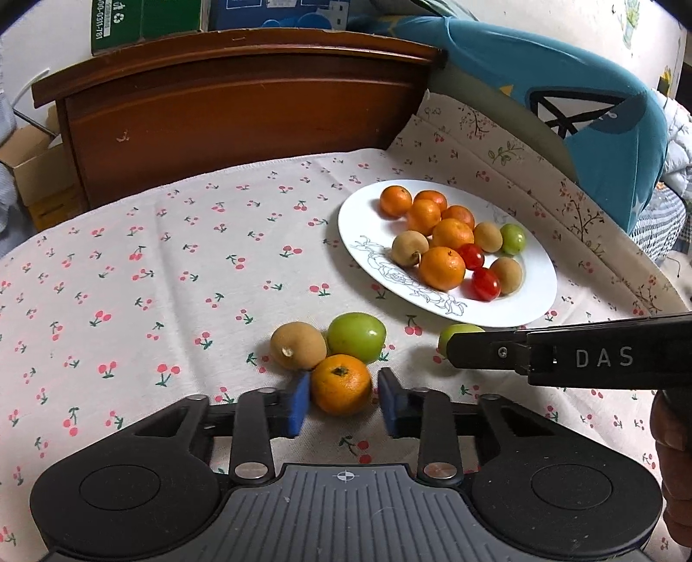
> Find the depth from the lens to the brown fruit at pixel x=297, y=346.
16.6 cm.
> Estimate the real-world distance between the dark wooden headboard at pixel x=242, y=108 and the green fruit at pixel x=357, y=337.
28.9 cm.
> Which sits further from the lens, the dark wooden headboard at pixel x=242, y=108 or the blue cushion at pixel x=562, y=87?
The dark wooden headboard.
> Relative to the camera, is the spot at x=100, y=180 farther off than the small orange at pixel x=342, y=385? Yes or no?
Yes.
